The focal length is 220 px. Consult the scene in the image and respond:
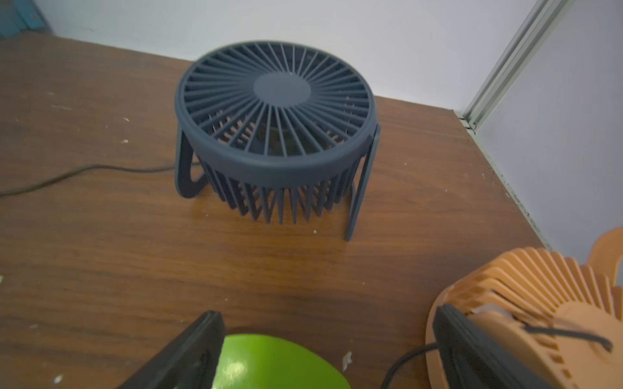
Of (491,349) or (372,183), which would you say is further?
(372,183)

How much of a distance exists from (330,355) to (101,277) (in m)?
0.17

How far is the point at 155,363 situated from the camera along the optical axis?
0.07 m

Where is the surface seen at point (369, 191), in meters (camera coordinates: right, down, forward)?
(0.057, -0.005, 0.253)

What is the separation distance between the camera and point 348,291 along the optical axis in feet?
0.58

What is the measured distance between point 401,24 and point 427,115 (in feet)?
0.47

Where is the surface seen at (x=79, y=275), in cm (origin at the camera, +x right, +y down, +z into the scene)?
(-17.2, 5.2, 15.5)

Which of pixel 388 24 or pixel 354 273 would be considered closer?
pixel 354 273

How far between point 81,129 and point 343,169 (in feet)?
1.00

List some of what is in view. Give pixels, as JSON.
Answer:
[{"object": "orange fan", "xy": [539, 303]}]

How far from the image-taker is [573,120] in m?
0.30

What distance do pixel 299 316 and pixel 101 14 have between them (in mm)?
501

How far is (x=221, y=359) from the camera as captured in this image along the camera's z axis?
126 millimetres

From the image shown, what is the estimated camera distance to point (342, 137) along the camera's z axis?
14.1cm

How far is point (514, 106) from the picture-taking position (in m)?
0.38

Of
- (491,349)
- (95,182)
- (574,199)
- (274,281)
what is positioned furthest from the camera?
(574,199)

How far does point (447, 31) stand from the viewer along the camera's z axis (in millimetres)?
339

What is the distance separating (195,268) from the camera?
0.553ft
